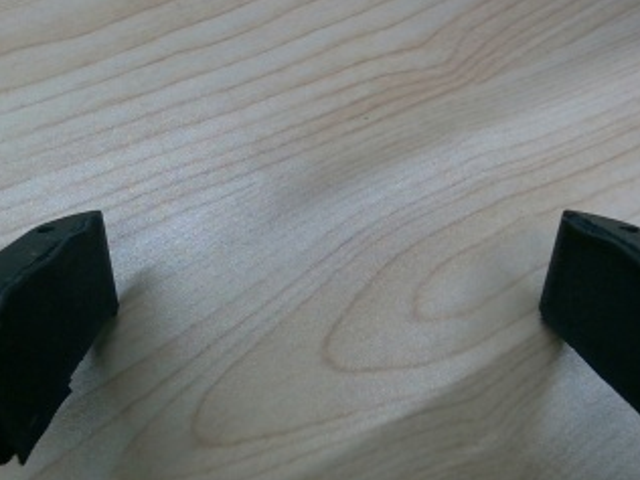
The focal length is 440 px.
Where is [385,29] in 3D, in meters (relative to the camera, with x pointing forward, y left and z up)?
(0.155, -0.023, 0.074)

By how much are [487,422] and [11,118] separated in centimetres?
16.3

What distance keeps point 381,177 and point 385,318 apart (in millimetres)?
44

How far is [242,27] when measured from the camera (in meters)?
0.149

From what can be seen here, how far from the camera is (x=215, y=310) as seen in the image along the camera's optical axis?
0.117 metres

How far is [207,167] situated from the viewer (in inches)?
5.16

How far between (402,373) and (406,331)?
11 mm

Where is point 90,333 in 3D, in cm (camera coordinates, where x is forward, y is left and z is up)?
(9.7, 5.3, -2.1)

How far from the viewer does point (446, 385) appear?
116 millimetres

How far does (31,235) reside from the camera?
0.295 feet

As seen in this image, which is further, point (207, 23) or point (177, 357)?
point (207, 23)

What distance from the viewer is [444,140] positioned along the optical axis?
0.468 feet

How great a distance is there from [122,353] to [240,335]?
3.1 centimetres

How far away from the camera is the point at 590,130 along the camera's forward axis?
149 millimetres

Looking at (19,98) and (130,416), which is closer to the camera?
(130,416)

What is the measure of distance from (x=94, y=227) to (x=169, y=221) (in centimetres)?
2.7

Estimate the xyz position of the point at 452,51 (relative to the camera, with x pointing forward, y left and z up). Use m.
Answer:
(0.155, -0.046, 0.066)

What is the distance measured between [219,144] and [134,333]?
0.061 metres

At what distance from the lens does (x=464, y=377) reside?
11.7 centimetres

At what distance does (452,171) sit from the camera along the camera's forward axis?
13.9 cm
